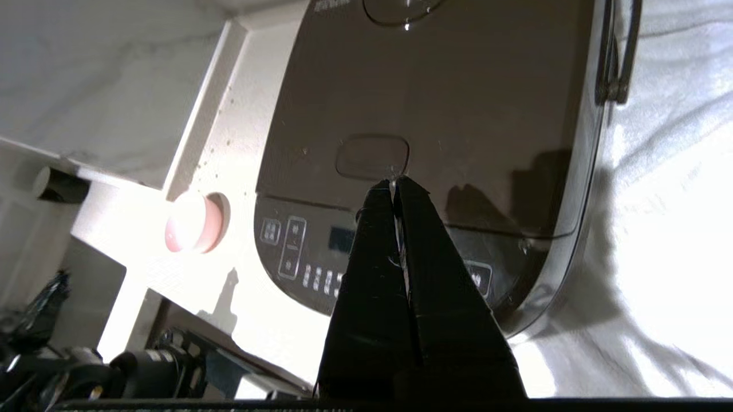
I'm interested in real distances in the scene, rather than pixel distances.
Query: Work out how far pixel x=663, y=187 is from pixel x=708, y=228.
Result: The distance separating pixel x=663, y=187 and pixel x=708, y=228 is roughly 4.4 cm.
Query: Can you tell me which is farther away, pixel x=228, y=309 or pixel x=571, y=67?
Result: From the camera's viewpoint, the farther of pixel x=228, y=309 and pixel x=571, y=67 is pixel x=228, y=309.
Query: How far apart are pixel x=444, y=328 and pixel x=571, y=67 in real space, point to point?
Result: Pixel x=444, y=328 and pixel x=571, y=67 are 18.2 cm apart.
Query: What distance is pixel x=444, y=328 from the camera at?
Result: From the lens, pixel x=444, y=328 is about 7.1 cm away.
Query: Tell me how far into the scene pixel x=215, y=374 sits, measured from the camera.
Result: Looking through the camera, pixel x=215, y=374 is about 54.6 cm away.
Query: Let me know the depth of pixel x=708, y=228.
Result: Along the camera's viewing axis, pixel x=708, y=228 is 29.6 cm out.
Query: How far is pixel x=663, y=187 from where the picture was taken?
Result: The depth of pixel x=663, y=187 is 31.6 cm.
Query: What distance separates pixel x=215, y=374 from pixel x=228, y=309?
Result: Between pixel x=215, y=374 and pixel x=228, y=309, the distance is 9.7 cm.
